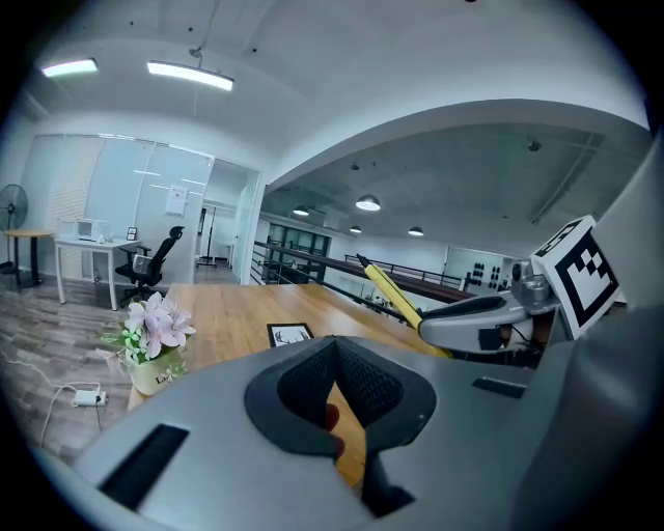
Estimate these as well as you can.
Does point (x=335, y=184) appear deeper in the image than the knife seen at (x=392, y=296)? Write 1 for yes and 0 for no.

1

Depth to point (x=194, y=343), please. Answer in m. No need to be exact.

0.32 m

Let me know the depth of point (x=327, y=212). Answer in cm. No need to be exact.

568 cm

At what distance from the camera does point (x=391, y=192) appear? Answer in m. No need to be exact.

4.17 m

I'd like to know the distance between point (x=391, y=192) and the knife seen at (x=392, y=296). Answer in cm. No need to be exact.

482 cm

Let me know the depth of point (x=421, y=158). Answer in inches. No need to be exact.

101 in

